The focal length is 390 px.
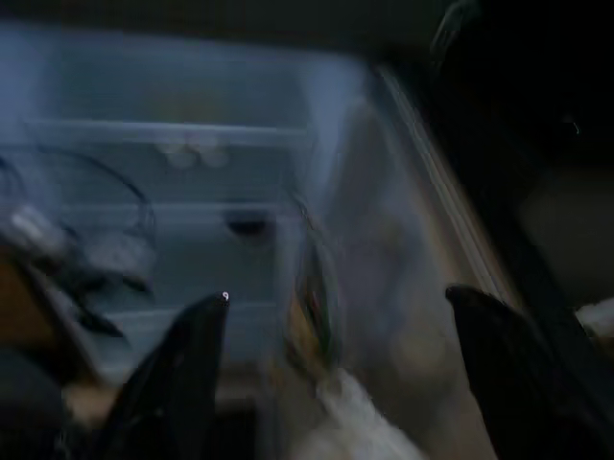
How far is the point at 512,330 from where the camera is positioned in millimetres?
83

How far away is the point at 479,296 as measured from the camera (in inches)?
3.80

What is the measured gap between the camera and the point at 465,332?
0.10 metres

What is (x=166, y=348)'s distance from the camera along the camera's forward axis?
0.08 m

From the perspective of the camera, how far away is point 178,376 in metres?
0.08

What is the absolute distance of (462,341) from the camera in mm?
99

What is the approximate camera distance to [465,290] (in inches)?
4.01
